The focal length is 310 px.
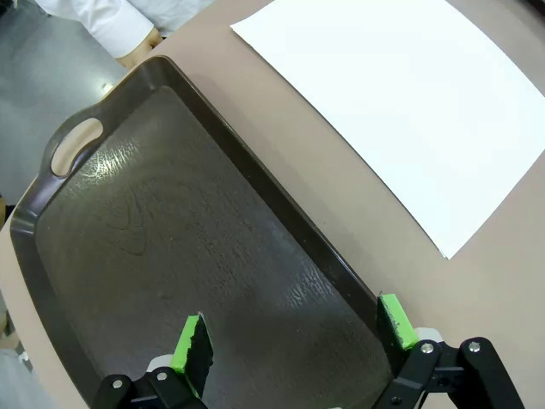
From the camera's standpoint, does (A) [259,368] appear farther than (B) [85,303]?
No

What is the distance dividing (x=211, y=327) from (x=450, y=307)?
0.195m

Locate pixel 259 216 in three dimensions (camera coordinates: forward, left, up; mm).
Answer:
(247, 11, -10)

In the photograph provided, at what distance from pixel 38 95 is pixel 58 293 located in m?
1.846

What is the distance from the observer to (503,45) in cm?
24.0

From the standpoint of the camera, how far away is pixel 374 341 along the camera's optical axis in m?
0.216

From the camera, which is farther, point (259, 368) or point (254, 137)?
point (254, 137)

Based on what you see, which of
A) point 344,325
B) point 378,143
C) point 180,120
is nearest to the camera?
point 344,325

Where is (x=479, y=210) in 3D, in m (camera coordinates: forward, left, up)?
(0.222, -0.174, -0.004)

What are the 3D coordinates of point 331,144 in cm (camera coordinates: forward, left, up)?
(25.1, -4.9, 5.0)

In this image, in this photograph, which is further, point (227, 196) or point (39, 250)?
point (39, 250)

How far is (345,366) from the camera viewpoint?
21.6 centimetres

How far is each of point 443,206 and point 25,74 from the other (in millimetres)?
2440

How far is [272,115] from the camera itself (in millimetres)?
264

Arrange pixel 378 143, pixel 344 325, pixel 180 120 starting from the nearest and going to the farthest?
pixel 344 325
pixel 378 143
pixel 180 120

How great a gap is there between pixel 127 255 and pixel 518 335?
1.196 feet

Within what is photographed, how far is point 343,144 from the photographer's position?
9.84 inches

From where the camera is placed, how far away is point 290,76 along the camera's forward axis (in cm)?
26.8

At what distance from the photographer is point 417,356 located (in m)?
0.083

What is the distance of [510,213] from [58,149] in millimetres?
458

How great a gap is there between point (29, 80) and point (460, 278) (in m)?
2.362

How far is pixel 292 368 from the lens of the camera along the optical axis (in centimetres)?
22.2

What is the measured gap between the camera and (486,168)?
0.742 feet
